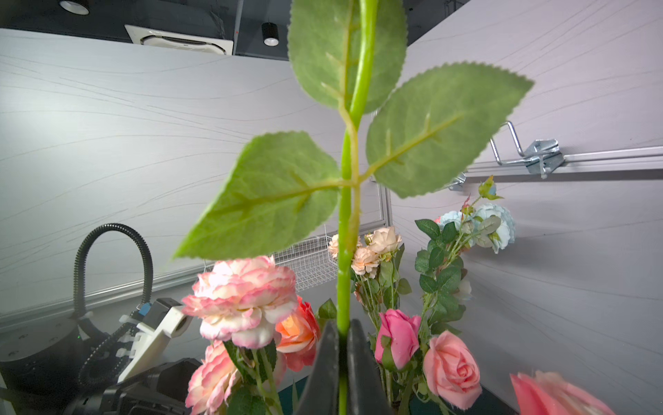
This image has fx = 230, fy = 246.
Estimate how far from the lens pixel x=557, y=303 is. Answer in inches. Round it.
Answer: Looks like 19 in.
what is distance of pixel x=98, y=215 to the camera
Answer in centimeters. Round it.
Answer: 54 cm from the camera.
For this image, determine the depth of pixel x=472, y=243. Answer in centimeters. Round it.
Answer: Its depth is about 44 cm.
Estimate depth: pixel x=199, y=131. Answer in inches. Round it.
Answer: It's about 25 in away.
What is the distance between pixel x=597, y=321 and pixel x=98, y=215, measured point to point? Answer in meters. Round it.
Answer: Close to 1.06 m.
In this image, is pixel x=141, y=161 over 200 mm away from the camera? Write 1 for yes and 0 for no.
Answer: 1
